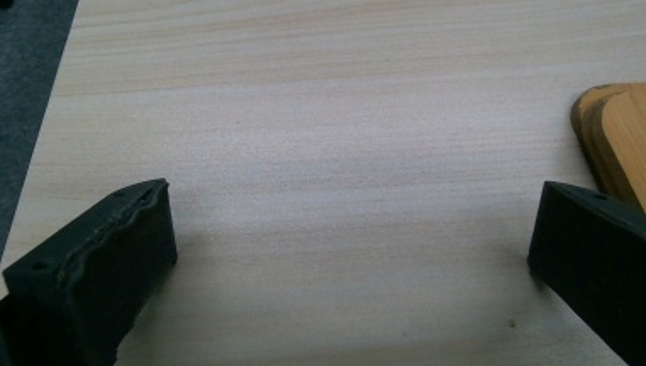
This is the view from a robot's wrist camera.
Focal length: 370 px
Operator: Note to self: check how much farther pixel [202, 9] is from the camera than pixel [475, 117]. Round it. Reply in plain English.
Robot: In this image, pixel [202, 9] is behind pixel [475, 117] by roughly 2 centimetres.
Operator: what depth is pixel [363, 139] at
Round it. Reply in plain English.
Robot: The distance from the camera to pixel [363, 139] is 11 centimetres.
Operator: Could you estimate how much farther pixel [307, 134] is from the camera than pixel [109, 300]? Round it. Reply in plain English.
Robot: Pixel [307, 134] is farther from the camera than pixel [109, 300] by 5 centimetres.
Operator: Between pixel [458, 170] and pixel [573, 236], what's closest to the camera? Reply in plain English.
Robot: Pixel [458, 170] and pixel [573, 236] differ in depth, and the closer of them is pixel [573, 236].
